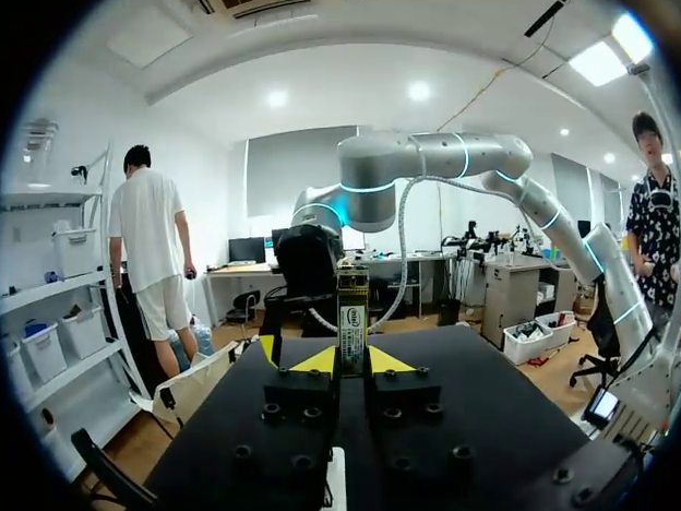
Input: Please tell me the depth of the surface at [450, 289] as seen from the camera. (Unit: m) No need to be exact. Return JSON.
Output: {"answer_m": 2.6}
Input: Between the surface at [302, 188] and the surface at [387, 230], how far is it? (Unit: m) No need to be exact. Return JSON.
Output: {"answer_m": 1.3}
Input: Could you estimate how far the surface at [210, 144] is from the camera? (Unit: m) No need to be exact. Return JSON.
Output: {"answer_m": 2.5}
Input: In this picture, how far from the camera is the surface at [395, 108]? (Unit: m) No need to be exact. Return JSON.
Output: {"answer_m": 2.4}
Input: From the camera, how far is the surface at [521, 127]? (Unit: m) No need to be exact. Return JSON.
Output: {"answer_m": 2.1}
Input: If I'm looking through this camera, how far away is the surface at [302, 188]? (Unit: m) No need to be exact. Return JSON.
Output: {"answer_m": 3.0}
